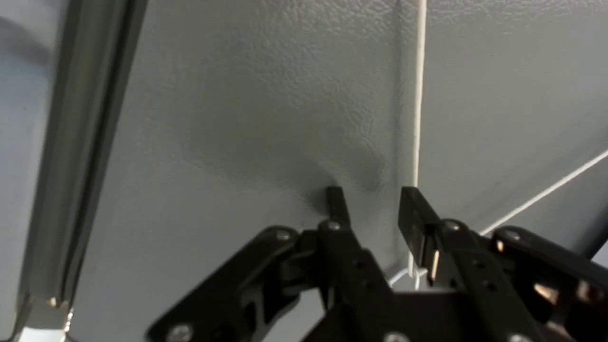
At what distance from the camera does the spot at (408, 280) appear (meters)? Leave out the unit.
0.221
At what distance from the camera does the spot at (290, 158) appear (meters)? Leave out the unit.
0.159
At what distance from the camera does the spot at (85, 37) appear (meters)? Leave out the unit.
0.121
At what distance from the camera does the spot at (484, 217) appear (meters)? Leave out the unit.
0.218
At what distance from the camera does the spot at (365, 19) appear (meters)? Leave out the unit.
0.141
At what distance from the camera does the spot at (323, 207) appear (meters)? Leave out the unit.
0.177
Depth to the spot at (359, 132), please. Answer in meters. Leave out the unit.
0.163
